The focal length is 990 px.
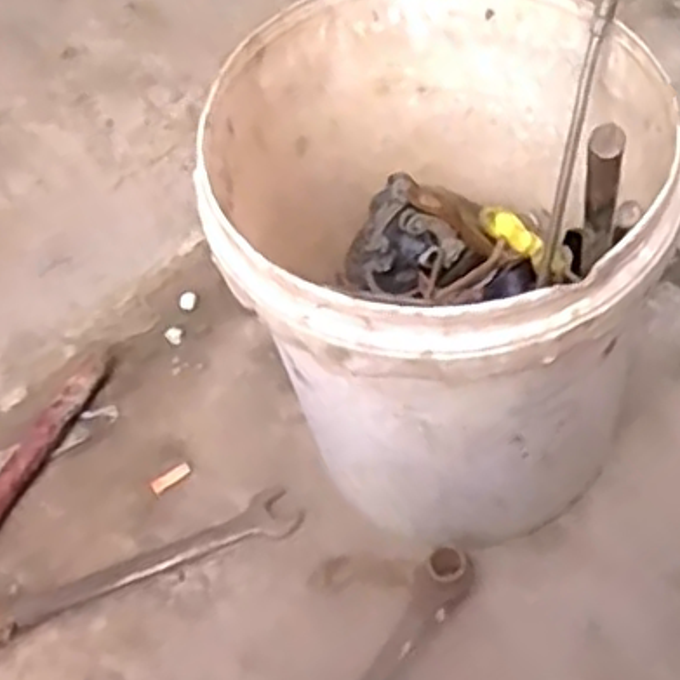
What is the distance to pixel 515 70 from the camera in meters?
0.737

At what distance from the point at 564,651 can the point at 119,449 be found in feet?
1.395

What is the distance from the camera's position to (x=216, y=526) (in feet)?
2.845

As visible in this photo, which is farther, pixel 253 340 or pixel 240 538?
pixel 253 340

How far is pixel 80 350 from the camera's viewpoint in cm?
97.1

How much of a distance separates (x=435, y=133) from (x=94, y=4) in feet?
1.948

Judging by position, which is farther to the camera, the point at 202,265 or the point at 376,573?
the point at 202,265

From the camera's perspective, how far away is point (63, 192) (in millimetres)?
1021

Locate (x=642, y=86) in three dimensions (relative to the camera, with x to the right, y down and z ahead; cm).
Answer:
(20.4, -17.1, 63.9)

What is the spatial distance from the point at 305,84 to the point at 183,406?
0.350m

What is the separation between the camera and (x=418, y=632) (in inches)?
30.46

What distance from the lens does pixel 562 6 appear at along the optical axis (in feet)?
2.182

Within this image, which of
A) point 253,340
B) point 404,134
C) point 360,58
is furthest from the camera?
point 253,340

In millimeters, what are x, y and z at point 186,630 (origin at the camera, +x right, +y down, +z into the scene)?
(-117, 224, 821)

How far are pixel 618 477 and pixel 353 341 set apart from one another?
0.387 m

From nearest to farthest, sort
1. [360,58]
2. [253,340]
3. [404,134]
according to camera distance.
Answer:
[360,58] → [404,134] → [253,340]

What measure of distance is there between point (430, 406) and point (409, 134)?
28.8 cm

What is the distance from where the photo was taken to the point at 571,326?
1.772 feet

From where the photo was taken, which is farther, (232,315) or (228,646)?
(232,315)

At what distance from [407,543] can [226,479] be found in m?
0.176

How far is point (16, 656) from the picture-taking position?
824mm

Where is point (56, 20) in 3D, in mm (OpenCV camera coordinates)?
(-345, -390, 1212)

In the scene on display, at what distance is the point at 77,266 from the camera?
3.233 feet
